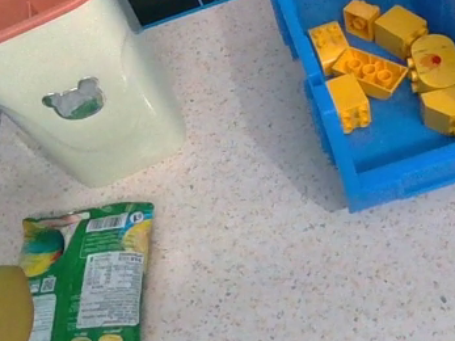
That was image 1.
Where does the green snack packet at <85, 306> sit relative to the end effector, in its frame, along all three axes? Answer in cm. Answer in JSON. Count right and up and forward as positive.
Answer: {"right_cm": -13.4, "up_cm": -24.9, "forward_cm": 21.6}
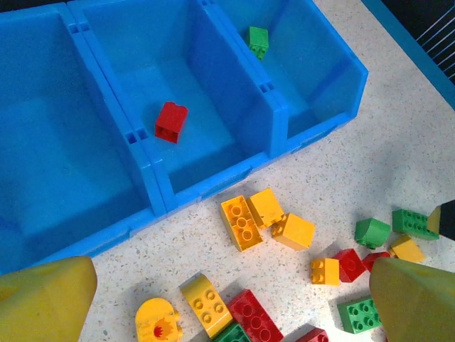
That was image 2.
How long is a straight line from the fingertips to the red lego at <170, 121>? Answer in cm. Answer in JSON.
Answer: {"estimate_cm": 28.4}
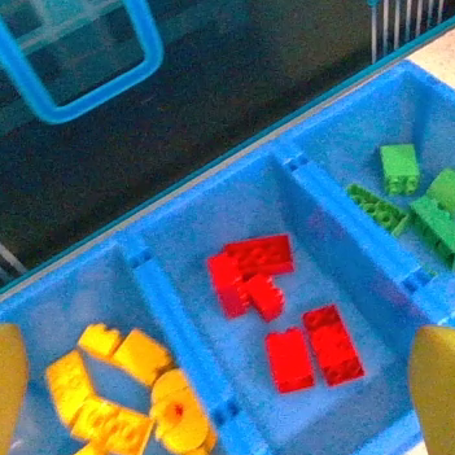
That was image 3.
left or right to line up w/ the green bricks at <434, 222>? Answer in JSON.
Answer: {"estimate": "right"}
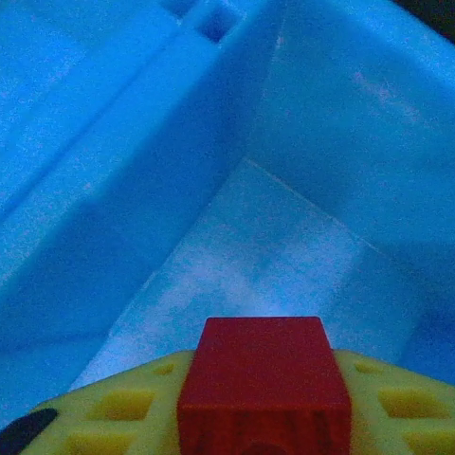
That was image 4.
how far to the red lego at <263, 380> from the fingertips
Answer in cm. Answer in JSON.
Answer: {"estimate_cm": 2.3}
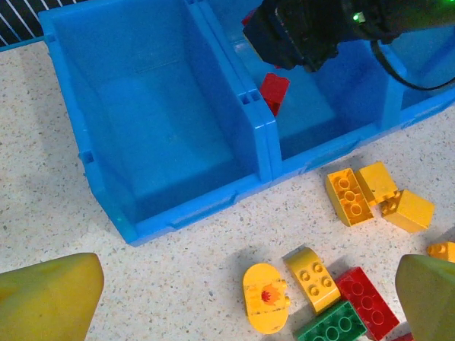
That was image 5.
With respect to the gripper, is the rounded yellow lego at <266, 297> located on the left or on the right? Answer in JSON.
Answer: {"estimate": "right"}
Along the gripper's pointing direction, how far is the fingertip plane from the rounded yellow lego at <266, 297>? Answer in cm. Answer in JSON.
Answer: {"estimate_cm": 12.6}
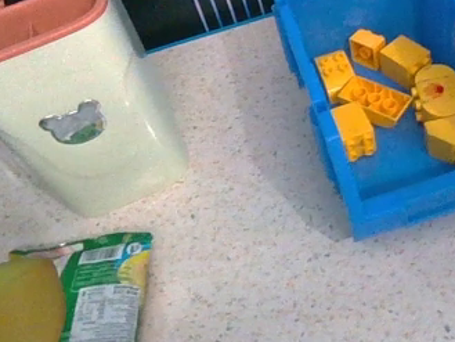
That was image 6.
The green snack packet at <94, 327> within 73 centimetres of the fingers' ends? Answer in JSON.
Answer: {"estimate": true}
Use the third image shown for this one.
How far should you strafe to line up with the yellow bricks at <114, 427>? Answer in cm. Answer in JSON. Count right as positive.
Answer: {"right_cm": -8.1}
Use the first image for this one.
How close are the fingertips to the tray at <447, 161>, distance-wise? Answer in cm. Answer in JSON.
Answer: {"estimate_cm": 31.1}
